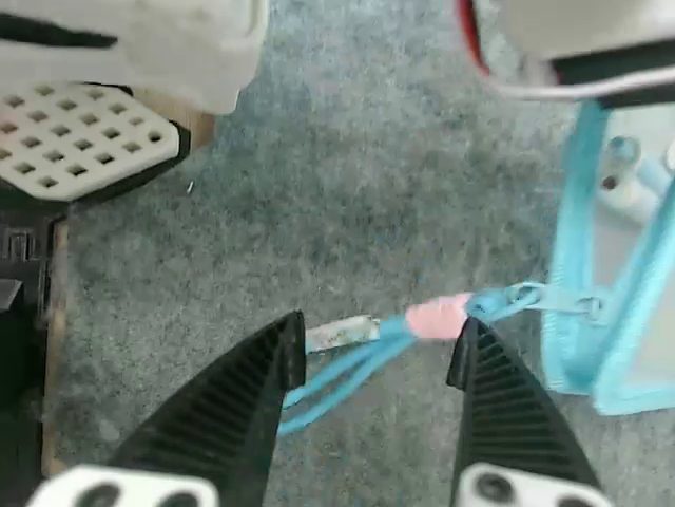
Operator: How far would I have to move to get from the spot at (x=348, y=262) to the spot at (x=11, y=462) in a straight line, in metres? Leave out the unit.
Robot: 0.159
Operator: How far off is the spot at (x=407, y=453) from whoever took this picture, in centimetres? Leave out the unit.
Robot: 23.2
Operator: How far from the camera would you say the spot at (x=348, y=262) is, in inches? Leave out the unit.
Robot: 8.9
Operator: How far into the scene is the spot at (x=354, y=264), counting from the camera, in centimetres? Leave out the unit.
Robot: 22.6
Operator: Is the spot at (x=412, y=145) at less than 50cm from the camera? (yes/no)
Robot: Yes
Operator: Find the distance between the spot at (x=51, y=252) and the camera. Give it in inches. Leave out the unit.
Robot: 7.5
